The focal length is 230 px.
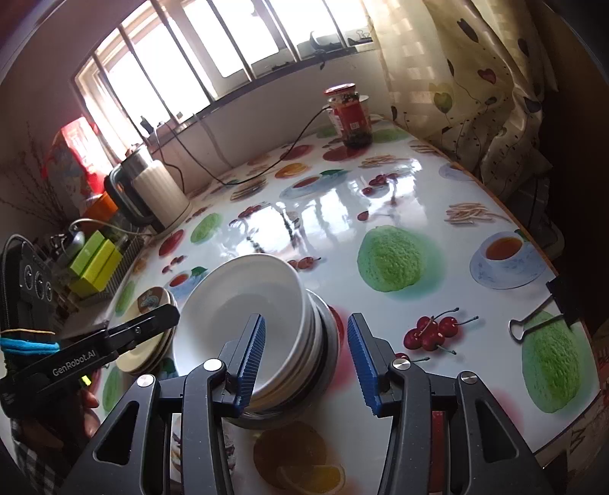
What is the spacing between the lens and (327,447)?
5.26 inches

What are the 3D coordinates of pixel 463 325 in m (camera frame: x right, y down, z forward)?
(0.130, 0.055, 0.154)

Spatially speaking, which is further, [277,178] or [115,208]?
[115,208]

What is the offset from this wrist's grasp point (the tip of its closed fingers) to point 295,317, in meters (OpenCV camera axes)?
(-0.006, 0.001, 0.017)

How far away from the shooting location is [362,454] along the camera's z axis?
12.1 centimetres

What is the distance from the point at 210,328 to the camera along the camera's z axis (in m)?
0.17

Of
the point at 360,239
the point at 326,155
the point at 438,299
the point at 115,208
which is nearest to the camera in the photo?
the point at 438,299

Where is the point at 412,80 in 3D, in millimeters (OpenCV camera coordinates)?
(250, -413, 382)

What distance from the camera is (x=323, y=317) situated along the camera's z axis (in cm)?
16.7

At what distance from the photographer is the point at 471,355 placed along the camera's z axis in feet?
0.44

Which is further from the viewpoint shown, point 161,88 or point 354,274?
point 161,88

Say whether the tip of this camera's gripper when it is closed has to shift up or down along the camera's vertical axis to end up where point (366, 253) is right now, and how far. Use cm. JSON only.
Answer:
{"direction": "up", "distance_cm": 4.3}

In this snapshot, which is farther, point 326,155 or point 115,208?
point 115,208

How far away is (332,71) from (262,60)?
0.697 feet

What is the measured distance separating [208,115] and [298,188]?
0.44m

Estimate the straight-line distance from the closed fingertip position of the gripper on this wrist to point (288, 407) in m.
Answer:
0.07

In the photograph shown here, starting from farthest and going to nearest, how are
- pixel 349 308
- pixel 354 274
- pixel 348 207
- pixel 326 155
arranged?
pixel 326 155 > pixel 348 207 > pixel 354 274 > pixel 349 308

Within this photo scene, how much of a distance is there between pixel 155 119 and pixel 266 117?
0.39 metres

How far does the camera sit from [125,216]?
1.379 ft

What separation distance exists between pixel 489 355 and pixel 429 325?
0.06 metres

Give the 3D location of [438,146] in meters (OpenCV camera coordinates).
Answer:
(0.326, -0.274, 0.454)

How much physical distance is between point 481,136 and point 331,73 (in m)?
0.42

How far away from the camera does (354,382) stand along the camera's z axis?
16.4 cm

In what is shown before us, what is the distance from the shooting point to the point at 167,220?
0.53 m

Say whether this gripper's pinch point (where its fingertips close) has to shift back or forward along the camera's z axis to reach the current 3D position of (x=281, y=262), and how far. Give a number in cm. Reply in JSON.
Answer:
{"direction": "forward", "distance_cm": 3.1}

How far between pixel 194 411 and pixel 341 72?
72.8 centimetres

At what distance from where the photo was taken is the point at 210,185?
668 millimetres
